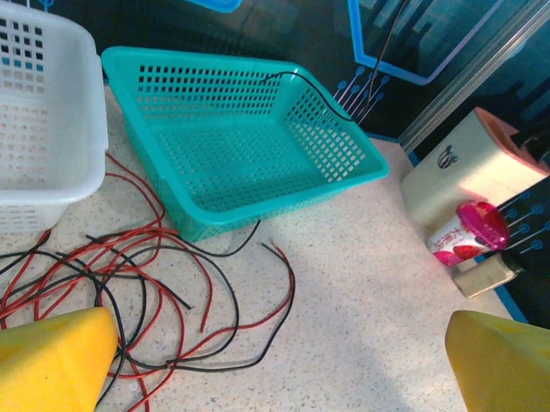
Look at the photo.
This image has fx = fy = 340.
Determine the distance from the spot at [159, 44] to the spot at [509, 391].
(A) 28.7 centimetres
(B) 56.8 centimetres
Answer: B
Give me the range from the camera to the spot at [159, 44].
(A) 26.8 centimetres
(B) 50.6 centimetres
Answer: B
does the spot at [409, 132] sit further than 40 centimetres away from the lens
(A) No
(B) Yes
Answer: B
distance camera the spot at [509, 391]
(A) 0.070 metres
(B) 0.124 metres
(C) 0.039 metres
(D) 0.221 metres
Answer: A
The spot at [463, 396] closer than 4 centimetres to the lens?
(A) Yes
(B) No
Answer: B
